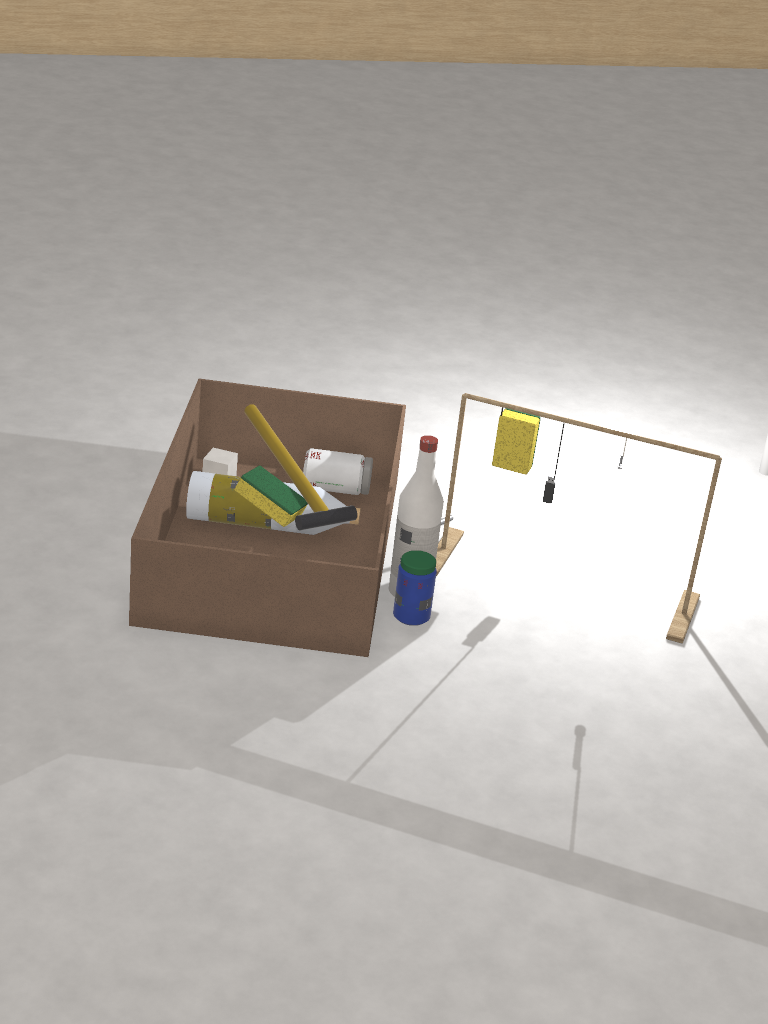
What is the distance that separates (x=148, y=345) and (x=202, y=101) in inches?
71.10

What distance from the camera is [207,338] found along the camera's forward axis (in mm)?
3784

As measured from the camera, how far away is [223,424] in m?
3.264

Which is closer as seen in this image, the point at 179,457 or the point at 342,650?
the point at 342,650

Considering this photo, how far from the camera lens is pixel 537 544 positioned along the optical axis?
3150 millimetres

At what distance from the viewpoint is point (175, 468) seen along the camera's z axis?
3.041 m

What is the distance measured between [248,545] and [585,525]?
65.8 centimetres

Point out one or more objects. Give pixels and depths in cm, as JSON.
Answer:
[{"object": "cube", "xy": [220, 462], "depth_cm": 319.0}, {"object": "sponge", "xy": [271, 495], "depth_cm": 297.0}]

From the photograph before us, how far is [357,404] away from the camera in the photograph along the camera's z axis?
3218mm

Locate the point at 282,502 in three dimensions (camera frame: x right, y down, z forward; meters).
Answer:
(-0.179, -0.017, 2.970)

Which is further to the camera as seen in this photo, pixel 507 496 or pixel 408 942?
pixel 507 496

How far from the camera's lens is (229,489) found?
3.046 meters

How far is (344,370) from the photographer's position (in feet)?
12.177

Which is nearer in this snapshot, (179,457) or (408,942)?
(408,942)

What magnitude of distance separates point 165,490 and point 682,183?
262.8 cm

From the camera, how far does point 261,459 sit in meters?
3.295

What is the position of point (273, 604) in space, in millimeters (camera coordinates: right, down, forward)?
(-180, 151, 2747)

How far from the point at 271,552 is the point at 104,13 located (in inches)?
122.63
